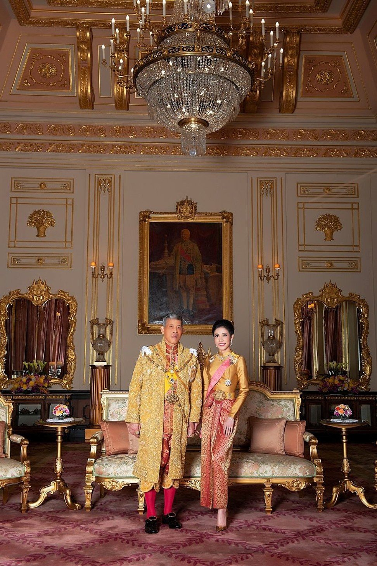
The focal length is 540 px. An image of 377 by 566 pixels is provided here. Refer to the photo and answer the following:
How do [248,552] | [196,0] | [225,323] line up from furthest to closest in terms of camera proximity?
1. [196,0]
2. [225,323]
3. [248,552]

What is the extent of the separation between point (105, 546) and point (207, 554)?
2.40 feet

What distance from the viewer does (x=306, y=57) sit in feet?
31.0

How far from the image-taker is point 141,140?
9.89 meters

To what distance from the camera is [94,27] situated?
8945 millimetres

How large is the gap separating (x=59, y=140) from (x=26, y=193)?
3.67ft

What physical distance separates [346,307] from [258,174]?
288 centimetres

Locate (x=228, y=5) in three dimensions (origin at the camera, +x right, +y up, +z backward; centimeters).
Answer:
(39, 270, -527)

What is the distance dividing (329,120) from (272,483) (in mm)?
7308

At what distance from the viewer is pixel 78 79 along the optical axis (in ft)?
30.9

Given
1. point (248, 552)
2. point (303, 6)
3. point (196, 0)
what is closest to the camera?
point (248, 552)

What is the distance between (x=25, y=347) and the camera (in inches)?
370

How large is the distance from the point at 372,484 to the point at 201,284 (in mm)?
4677

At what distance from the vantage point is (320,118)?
32.7 feet

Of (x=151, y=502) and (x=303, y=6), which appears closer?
(x=151, y=502)

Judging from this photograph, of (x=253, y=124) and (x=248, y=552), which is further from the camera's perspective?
(x=253, y=124)

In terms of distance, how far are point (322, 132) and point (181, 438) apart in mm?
7487

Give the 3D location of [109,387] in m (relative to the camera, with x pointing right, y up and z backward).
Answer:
(-1.27, -1.68, -8.70)

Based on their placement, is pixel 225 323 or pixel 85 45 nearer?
pixel 225 323

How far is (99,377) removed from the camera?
8523mm

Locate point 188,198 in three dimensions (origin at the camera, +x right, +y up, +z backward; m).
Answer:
(0.00, 1.52, -9.83)

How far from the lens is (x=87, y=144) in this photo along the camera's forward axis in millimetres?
9844

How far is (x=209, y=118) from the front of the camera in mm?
5656
